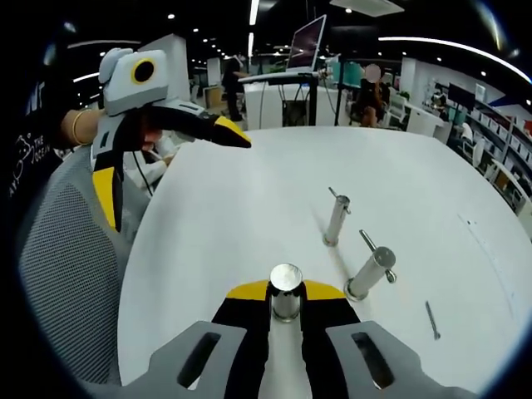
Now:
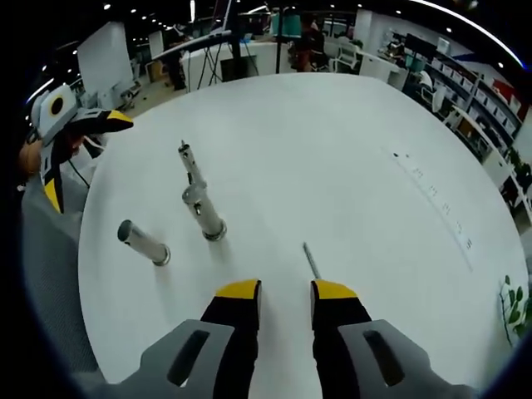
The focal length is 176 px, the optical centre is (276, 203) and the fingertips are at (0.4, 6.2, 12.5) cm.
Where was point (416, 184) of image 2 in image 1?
[483, 251]
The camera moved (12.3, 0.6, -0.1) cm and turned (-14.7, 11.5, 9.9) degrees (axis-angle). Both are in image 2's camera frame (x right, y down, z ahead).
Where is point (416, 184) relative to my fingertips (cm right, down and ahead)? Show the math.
In image 1: (483, 251)
Lens distortion: too large to triangulate
Depth by eye: about 22.2 cm
Right of the camera: about 22.9 cm
Down from the camera: about -3.0 cm
From the fingertips = (right, down, depth) - fingertips = (22.9, -3.0, 22.2) - (0.4, 6.2, 12.5) = (22.5, -9.2, 9.7) cm
Between the fingers? no
